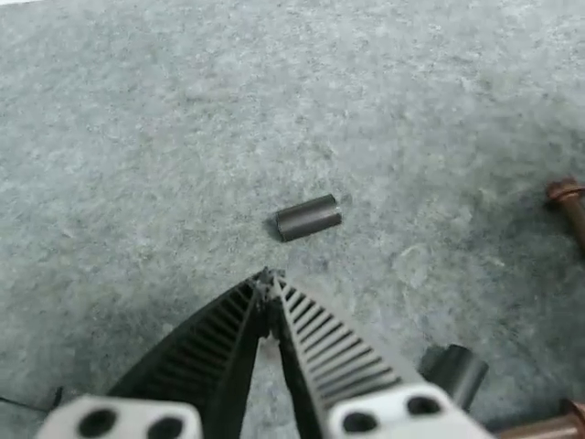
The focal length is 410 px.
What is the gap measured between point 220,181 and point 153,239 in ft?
0.175

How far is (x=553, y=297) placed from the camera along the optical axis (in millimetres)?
195

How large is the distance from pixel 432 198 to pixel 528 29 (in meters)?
0.178

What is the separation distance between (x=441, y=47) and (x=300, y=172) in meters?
0.153

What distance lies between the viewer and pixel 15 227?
256 mm

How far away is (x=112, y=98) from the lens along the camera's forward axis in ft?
1.035

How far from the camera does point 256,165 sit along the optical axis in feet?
0.857

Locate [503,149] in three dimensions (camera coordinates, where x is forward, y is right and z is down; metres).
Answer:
(0.248, 0.125, -0.041)

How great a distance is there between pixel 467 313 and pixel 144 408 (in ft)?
0.538

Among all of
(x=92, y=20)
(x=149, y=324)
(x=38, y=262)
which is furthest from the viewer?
(x=92, y=20)

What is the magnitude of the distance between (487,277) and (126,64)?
1.011 ft

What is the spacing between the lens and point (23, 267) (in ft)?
0.783

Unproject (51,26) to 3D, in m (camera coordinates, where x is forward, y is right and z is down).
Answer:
(0.382, -0.224, -0.177)

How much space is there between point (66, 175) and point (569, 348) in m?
0.302

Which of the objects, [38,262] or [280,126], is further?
[280,126]

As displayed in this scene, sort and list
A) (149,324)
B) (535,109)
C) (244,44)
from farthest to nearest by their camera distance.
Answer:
(244,44) > (535,109) > (149,324)

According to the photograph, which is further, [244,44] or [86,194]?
[244,44]

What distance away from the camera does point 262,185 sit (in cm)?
25.2

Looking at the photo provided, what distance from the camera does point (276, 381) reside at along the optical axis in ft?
0.617

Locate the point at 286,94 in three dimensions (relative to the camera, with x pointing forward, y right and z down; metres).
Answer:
(0.297, -0.005, -0.088)

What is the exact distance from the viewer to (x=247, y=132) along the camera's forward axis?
28.0 centimetres

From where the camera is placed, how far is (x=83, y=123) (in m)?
0.303

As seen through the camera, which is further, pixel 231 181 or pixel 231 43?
pixel 231 43
